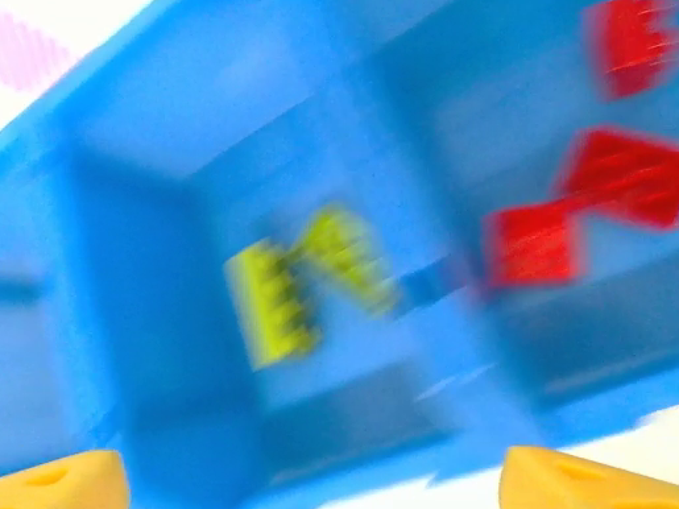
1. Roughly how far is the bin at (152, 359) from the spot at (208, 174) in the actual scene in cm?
14.2
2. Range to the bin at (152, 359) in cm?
25.0
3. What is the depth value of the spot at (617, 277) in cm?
24.1
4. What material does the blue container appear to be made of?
Plastic
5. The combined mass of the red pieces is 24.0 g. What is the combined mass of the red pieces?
24.0 g
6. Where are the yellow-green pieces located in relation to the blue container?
The yellow-green pieces are in a section of the blue container.
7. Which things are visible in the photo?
Blue container sections, yellow-green pieces, red pieces, yellow-orange gripper fingers
